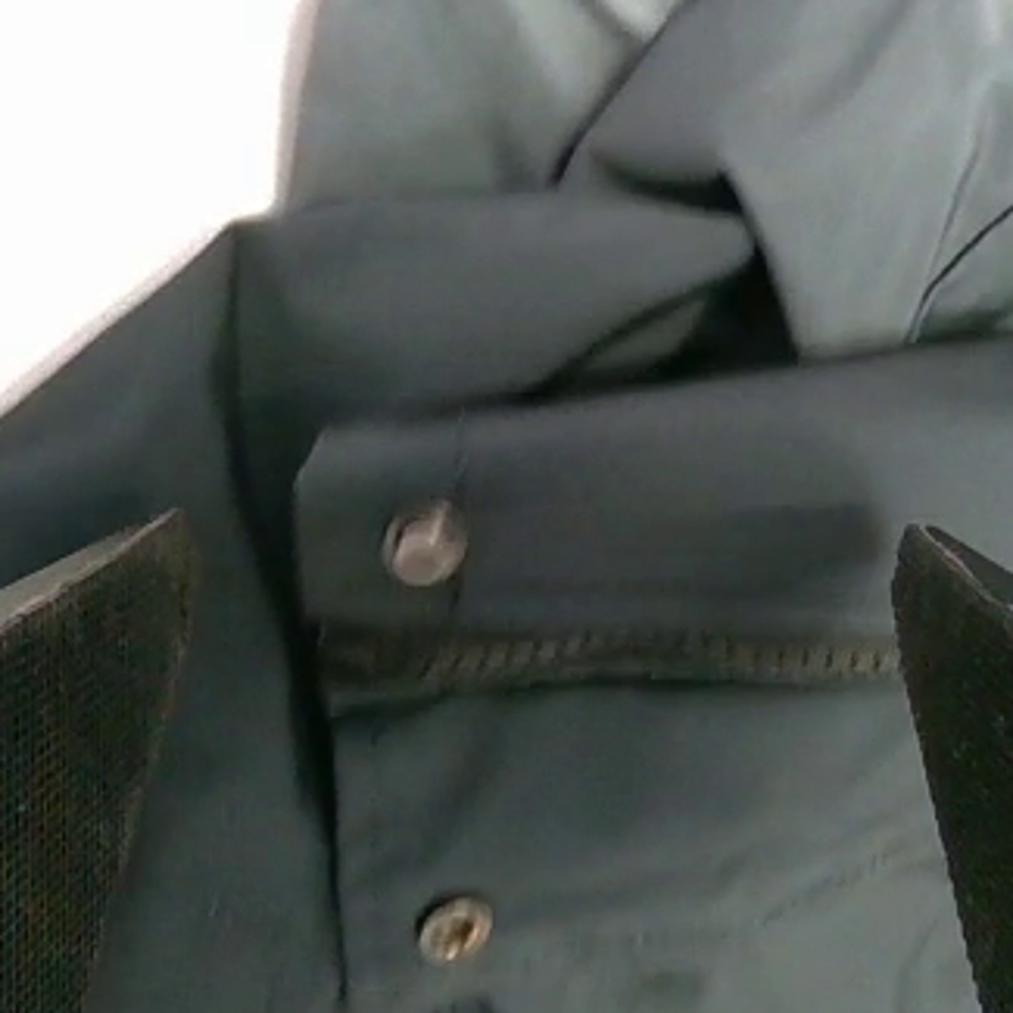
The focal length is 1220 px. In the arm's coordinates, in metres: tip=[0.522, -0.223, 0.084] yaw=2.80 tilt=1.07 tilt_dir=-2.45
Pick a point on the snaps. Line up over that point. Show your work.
Snaps: at (422, 543)
Where the gripper would land: (508, 539)
Error right in the picture ≈ -0.010 m
Error up in the picture ≈ 0.001 m
Picture right, in the arm's axes = (cos(yaw), sin(yaw)) = (cos(2.80), sin(2.80)) = (-0.942, 0.335)
Picture up, in the arm's axes = (-sin(yaw), cos(yaw)) = (-0.335, -0.942)
Move = error right · picture right + error up · picture up = -0.010 · (-0.942, 0.335) + 0.001 · (-0.335, -0.942) = (0.009, -0.004) m
New position = tip + move = (0.522, -0.223) + (0.009, -0.004) = (0.531, -0.227) m
Length of the move = √(0.009² + (-0.004)²) = 0.010 m
Lined up to begin with (within 0.02 m)? 0.010 < 0.02, so yes
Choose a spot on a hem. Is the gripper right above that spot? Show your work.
Hem: at (656, 843)
Where the gripper would land: (508, 539)
Error right in the picture ≈ 0.022 m
Error up in the picture ≈ -0.043 m
Picture right, in the arm's axes = (cos(yaw), sin(yaw)) = (cos(2.80), sin(2.80)) = (-0.942, 0.335)
Picture up, in the arm's axes = (-sin(yaw), cos(yaw)) = (-0.335, -0.942)
Move = error right · picture right + error up · picture up = 0.022 · (-0.942, 0.335) + (-0.043) · (-0.335, -0.942) = (-0.006, 0.048) m
New position = tip + move = (0.522, -0.223) + (-0.006, 0.048) = (0.516, -0.175) m
Length of the move = √((-0.006)² + 0.048²) = 0.048 m
Lined up (within 0.02 m)? 0.048 ≥ 0.02, so no
